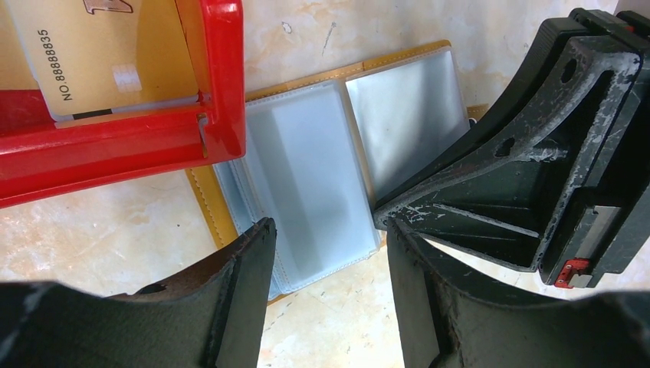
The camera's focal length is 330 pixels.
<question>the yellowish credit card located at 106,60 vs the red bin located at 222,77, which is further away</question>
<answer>the yellowish credit card</answer>
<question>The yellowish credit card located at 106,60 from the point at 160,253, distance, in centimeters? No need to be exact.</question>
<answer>roughly 9 cm</answer>
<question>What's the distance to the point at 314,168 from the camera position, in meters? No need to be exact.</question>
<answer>roughly 0.16 m</answer>
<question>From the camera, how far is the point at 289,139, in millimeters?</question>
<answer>roughly 158 mm</answer>
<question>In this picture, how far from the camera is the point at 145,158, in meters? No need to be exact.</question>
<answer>roughly 0.12 m</answer>
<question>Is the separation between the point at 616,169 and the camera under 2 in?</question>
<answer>no</answer>
